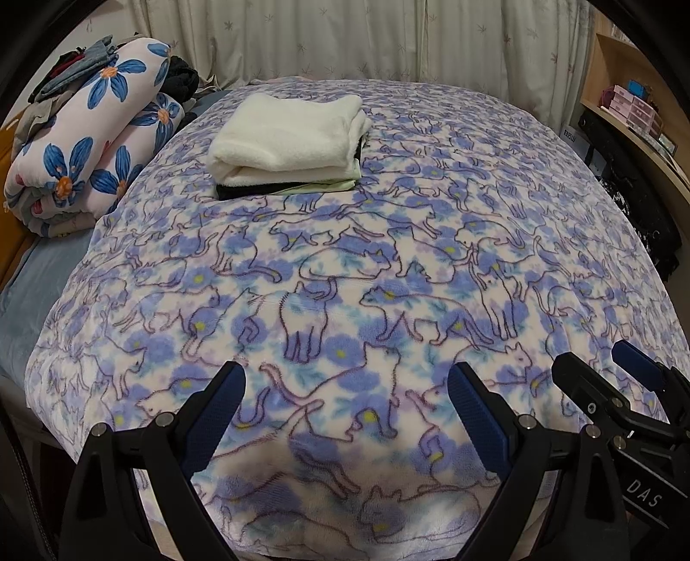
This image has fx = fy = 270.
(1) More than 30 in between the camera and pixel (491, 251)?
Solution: No
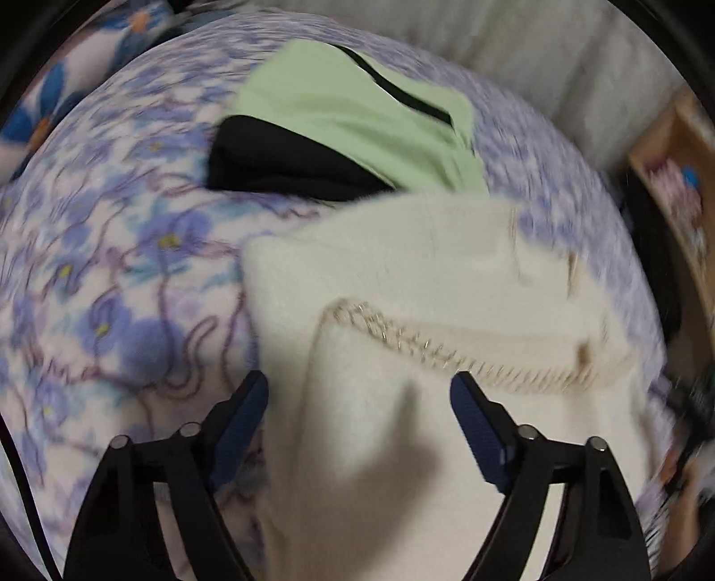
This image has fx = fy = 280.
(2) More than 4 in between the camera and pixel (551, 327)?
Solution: Yes
